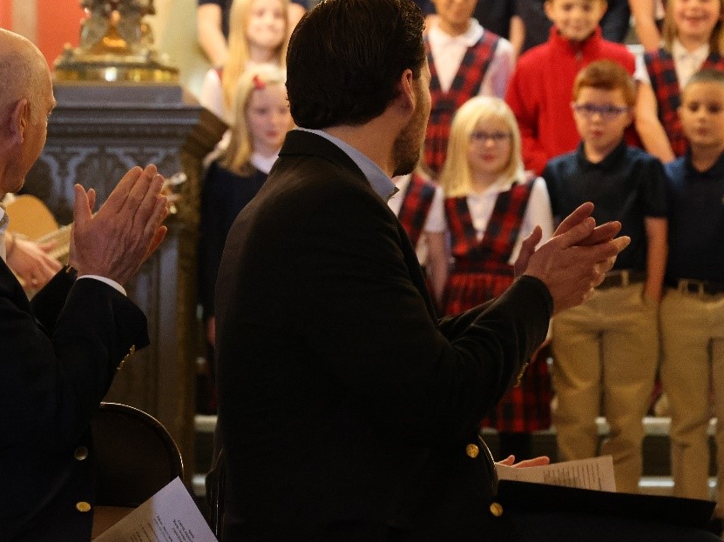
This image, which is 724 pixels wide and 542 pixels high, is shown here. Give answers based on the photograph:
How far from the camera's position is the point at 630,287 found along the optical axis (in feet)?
17.1

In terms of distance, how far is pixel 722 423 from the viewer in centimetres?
516

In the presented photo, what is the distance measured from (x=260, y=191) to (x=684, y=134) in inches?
152

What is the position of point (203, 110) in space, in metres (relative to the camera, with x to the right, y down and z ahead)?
(-0.51, -0.52, 4.81)

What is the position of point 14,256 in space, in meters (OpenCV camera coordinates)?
(-0.89, -0.04, 3.83)

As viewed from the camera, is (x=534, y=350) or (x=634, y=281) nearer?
(x=534, y=350)

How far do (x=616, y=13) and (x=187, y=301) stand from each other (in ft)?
9.87

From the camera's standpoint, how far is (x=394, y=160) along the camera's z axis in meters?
2.49

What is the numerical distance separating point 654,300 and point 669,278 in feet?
0.47

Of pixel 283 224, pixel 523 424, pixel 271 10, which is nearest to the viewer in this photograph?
pixel 283 224

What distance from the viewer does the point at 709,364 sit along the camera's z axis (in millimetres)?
5267

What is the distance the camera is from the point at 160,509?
8.82 ft

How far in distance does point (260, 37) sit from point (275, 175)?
381cm

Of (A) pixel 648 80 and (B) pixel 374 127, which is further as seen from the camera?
(A) pixel 648 80

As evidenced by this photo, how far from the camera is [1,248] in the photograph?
254 cm

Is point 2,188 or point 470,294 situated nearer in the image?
point 2,188

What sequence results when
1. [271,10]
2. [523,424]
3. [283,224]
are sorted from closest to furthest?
[283,224], [523,424], [271,10]

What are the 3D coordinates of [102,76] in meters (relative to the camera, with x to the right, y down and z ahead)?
(-0.84, -0.63, 4.82)

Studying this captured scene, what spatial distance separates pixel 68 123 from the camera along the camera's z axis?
4758 mm

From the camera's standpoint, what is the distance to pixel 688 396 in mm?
5204

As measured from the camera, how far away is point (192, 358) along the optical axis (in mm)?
5036

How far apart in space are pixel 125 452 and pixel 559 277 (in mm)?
885

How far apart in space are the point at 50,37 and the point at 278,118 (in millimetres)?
13914
